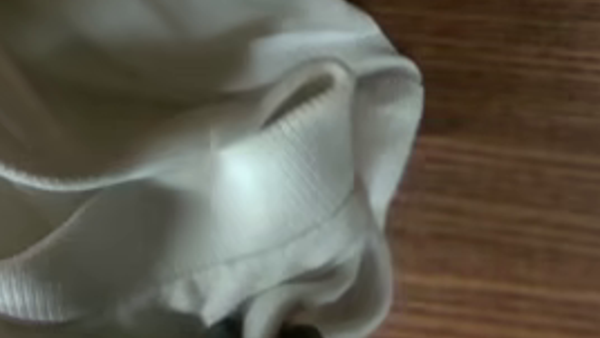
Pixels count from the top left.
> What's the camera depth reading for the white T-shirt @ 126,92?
0.136 metres
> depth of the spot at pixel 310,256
0.129 metres
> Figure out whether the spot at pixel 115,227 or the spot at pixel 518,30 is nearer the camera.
the spot at pixel 518,30
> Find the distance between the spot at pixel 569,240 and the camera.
0.138 metres
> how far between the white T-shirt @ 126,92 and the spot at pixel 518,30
0.071 metres
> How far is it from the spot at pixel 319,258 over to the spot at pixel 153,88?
0.044 metres
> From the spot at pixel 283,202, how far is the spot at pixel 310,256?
0.011 metres
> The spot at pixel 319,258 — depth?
0.129 metres
